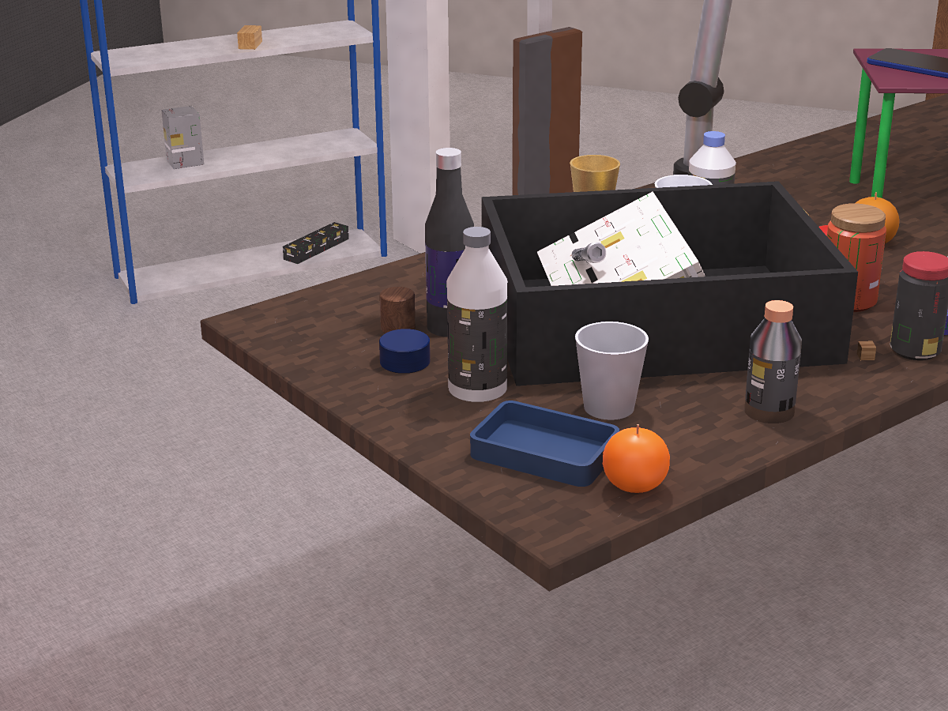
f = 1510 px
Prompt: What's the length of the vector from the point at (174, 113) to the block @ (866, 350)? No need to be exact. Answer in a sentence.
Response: The distance separating the point at (174, 113) and the block @ (866, 350) is roughly 2.2 m.

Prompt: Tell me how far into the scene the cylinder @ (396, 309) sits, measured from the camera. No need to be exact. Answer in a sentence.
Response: Measured from the camera, the cylinder @ (396, 309) is 1.9 m away.

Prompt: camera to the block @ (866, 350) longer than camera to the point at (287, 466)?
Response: no

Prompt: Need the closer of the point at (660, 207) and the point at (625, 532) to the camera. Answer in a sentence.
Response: Between the point at (660, 207) and the point at (625, 532), the lens is nearest to the point at (625, 532).

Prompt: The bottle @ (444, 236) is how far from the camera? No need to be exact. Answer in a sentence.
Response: The distance from the camera to the bottle @ (444, 236) is 1.8 m.

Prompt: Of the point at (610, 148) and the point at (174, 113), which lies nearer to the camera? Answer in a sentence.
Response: From the camera's viewpoint, the closer of the point at (610, 148) and the point at (174, 113) is the point at (174, 113).

